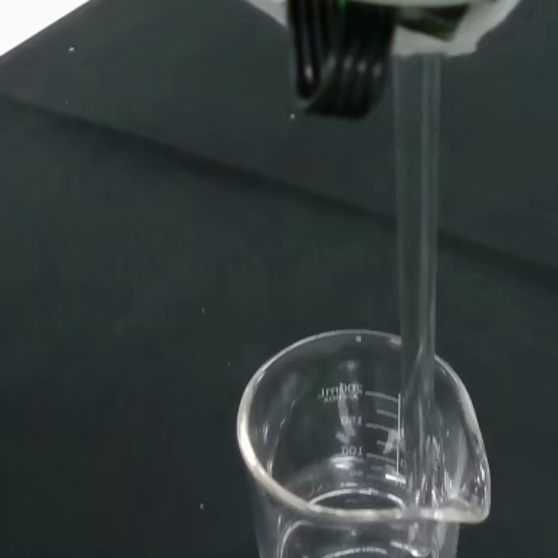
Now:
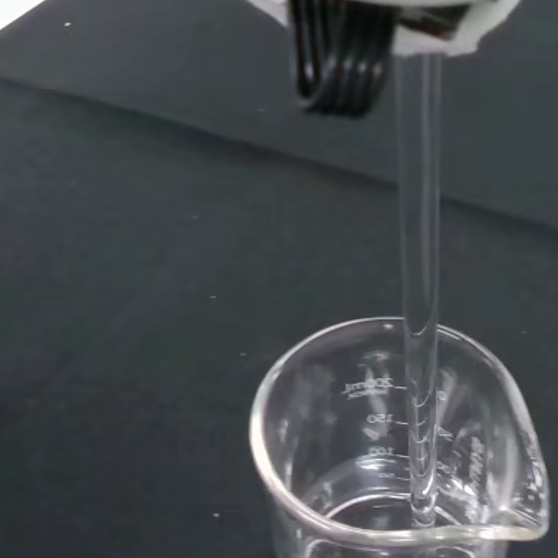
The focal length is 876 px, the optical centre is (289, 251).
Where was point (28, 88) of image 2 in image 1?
[33, 109]
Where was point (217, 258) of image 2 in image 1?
[208, 274]
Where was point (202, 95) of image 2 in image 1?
[197, 122]
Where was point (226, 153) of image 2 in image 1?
[219, 177]
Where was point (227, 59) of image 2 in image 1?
[222, 88]
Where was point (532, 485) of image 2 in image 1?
[478, 477]
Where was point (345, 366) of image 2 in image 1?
[321, 373]
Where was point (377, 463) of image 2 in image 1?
[348, 462]
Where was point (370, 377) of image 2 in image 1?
[343, 383]
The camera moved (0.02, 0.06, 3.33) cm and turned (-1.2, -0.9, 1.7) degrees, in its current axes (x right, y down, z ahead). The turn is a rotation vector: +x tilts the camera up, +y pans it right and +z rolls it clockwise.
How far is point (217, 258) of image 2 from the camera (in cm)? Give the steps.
In image 1: (208, 274)
Lens distortion: small
Without the rotation = (208, 274) rotated by (1.2, 0.9, -1.7) degrees = (222, 258)
Shift in x = 222 - 217 = 5 px, too small to triangulate
Depth by eye: about 40.6 cm
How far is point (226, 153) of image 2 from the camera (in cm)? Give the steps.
In image 1: (219, 177)
Lens distortion: small
Without the rotation = (219, 177) rotated by (1.2, 0.9, -1.7) degrees = (230, 160)
Shift in y = 160 - 153 = 7 px, too small to triangulate
Depth by eye: about 46.5 cm
